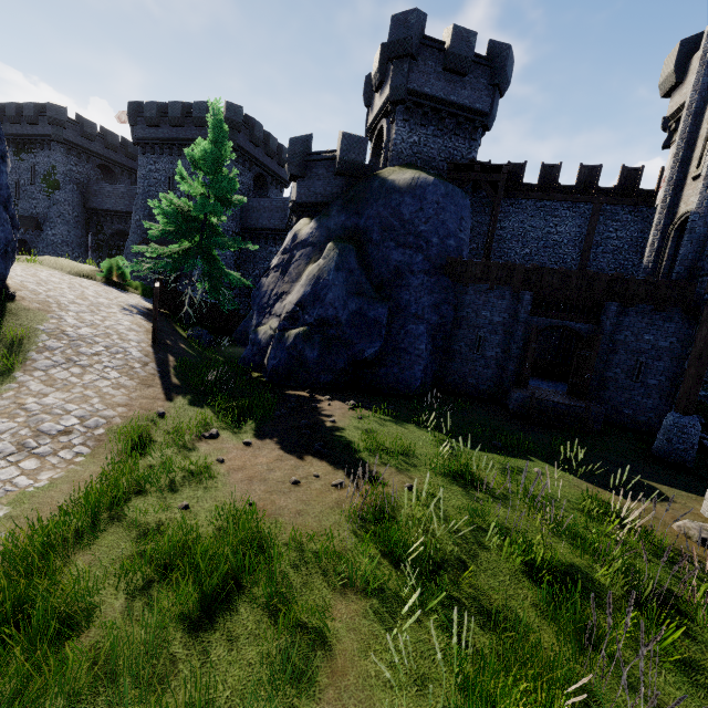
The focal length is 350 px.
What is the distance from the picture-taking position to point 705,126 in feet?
48.8

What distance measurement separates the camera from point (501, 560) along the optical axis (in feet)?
17.9

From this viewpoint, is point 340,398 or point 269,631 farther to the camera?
point 340,398

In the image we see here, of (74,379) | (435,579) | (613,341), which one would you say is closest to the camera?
(435,579)

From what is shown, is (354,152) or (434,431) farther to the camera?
(354,152)

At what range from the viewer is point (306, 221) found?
18.1 m

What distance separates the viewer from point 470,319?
1541cm

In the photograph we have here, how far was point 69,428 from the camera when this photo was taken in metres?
7.32

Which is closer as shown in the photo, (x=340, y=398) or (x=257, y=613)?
(x=257, y=613)

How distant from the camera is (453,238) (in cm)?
1583

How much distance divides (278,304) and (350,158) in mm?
8239

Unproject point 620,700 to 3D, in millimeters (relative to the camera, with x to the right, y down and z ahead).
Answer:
(2814, 3668, 3744)

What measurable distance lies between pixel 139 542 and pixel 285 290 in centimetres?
1267

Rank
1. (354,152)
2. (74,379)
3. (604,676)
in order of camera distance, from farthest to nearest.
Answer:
(354,152), (74,379), (604,676)

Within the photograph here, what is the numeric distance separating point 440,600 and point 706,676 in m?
3.08

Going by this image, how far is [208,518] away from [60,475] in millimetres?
2887

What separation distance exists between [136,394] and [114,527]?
4.91 meters

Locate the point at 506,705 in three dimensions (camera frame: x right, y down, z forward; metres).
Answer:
(1.42, 3.28, 3.30)

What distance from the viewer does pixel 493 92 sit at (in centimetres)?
1875

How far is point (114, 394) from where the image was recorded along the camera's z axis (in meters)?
8.92

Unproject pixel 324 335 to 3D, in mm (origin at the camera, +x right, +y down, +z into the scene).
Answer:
(-1148, -715, 13859)

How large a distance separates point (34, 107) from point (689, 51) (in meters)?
50.7

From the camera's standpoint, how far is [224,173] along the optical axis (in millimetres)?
16562
